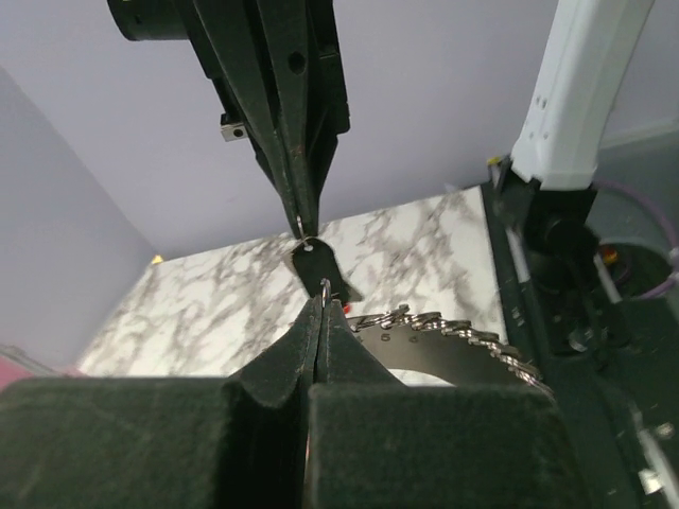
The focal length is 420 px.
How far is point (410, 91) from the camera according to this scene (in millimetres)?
655

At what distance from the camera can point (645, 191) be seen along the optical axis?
527 millimetres

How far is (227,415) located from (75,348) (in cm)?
85.9

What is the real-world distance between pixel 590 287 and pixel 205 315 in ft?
1.824

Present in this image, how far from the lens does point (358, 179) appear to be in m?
0.770

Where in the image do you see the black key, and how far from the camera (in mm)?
[318,267], 211 mm

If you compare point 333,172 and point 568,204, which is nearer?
point 568,204

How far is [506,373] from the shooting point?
173mm

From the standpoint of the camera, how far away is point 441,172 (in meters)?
0.739

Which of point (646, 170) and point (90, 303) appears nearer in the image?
point (646, 170)

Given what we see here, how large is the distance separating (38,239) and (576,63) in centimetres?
81.7

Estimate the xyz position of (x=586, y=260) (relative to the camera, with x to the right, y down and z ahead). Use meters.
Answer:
(0.243, 0.001, 0.411)

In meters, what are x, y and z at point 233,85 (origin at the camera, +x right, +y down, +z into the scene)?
(-0.051, -0.082, 0.195)

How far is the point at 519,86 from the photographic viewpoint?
24.84 inches

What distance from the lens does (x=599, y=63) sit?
30.9 cm

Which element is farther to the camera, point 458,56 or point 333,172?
point 333,172

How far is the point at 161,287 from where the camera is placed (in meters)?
0.819

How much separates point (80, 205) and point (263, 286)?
1.381 feet
